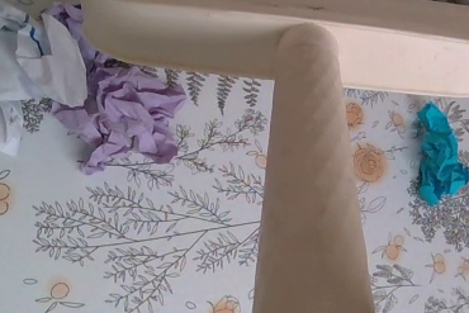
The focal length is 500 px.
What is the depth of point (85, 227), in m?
0.265
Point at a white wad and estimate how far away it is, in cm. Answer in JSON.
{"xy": [15, 77], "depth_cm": 24.4}
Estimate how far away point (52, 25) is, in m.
0.242
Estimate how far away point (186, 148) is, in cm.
30.4
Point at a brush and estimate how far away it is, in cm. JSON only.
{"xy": [301, 13], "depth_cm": 15.3}
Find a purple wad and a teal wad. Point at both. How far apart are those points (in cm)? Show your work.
Purple wad: at (131, 114), depth ≈ 26.9 cm
Teal wad: at (440, 152), depth ≈ 37.6 cm
Gap in the image plane ≈ 19.8 cm
Depth gap = 37.6 − 26.9 = 10.7 cm
Distance = √(gap in the image plane² + depth gap²) = √(19.8² + 10.7²) = 22.5 cm
